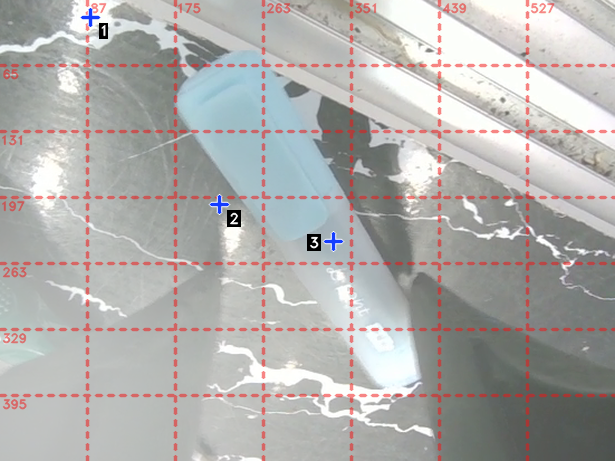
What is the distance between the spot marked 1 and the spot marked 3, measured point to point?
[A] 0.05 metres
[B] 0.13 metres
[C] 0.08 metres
[C] 0.08 metres
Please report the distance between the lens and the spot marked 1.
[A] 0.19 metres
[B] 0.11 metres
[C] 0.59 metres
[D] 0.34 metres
[B] 0.11 metres
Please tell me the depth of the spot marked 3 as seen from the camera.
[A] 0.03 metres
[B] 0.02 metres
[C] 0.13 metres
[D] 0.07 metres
[C] 0.13 metres
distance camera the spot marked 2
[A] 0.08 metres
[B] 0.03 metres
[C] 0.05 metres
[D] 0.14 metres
[D] 0.14 metres
